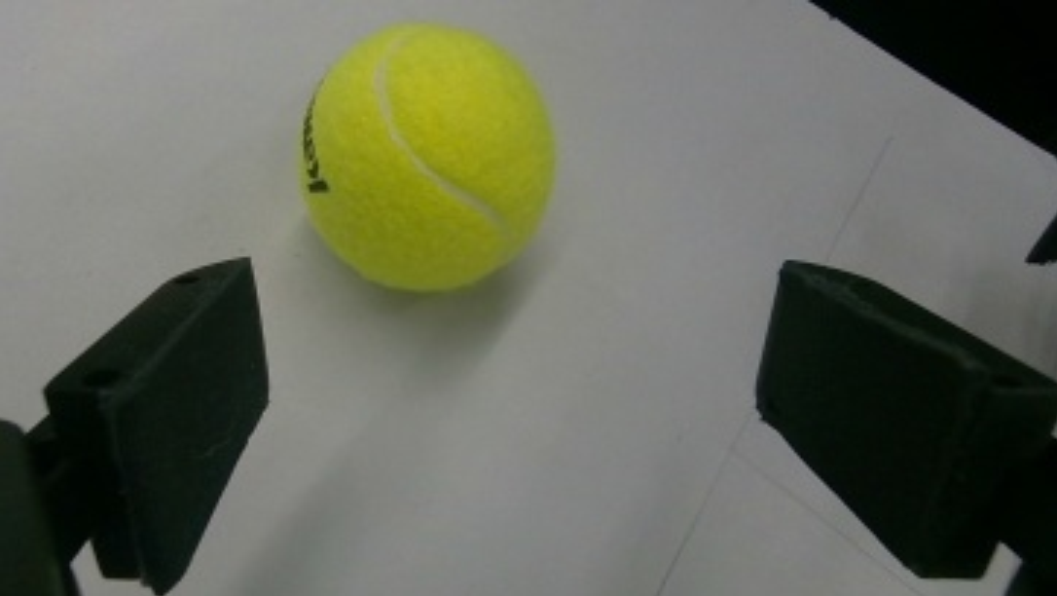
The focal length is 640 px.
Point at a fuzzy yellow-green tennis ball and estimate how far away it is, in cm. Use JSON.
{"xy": [427, 141], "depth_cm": 13.8}
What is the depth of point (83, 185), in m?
0.18
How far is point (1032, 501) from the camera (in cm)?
6.7
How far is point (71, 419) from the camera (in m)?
0.07
